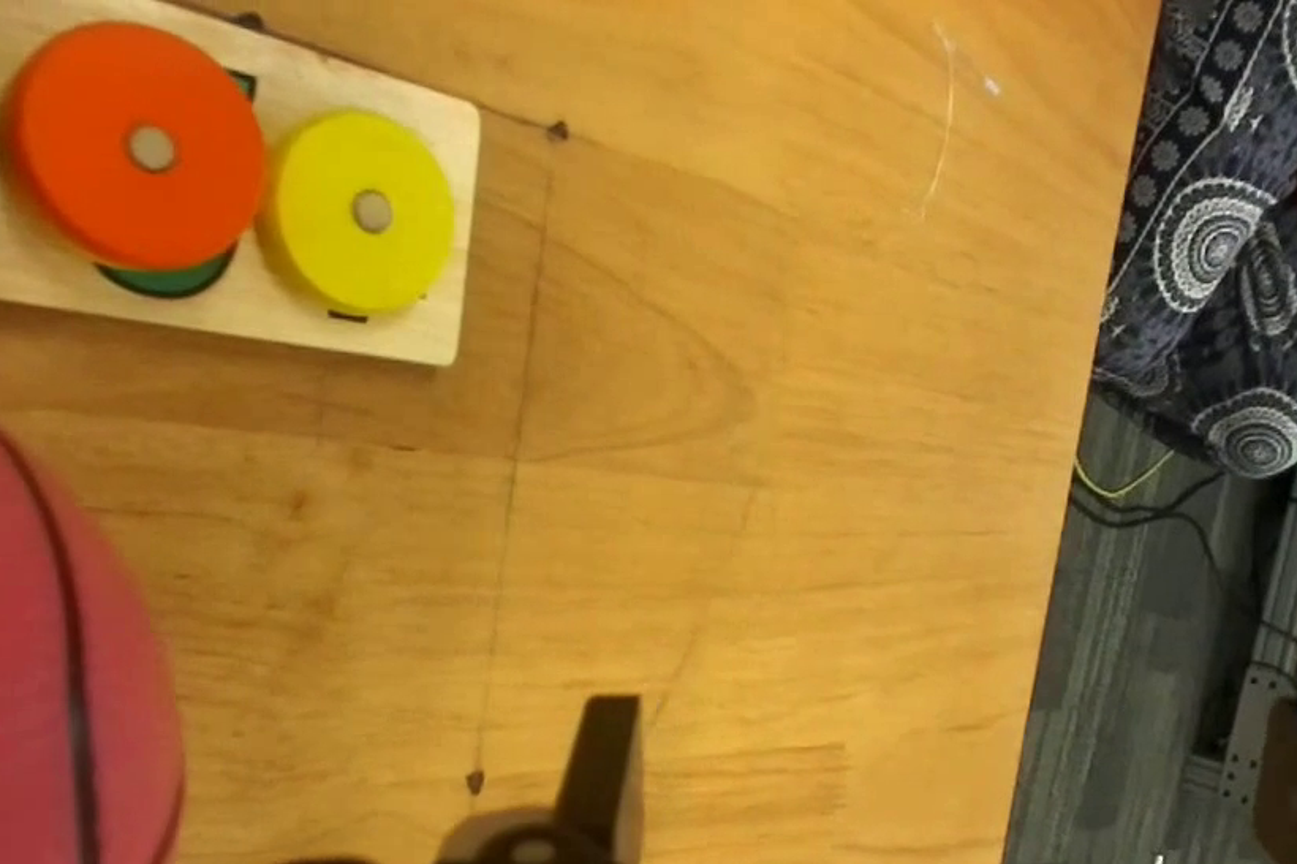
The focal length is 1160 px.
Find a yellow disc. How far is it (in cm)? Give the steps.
Pixel: (356, 219)
Opposite edges: (295, 276), (424, 148)
Apparent size = √((424 − 295)² + (276 − 148)²) = 182 px
True size ≈ 3.5 cm
Distance from the camera = focal length × true size ÷ apparent size = 1160 × 3.5 ÷ 182 = 22.3 cm
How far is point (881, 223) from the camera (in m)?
0.328
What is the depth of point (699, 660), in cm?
31.7
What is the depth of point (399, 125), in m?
0.224
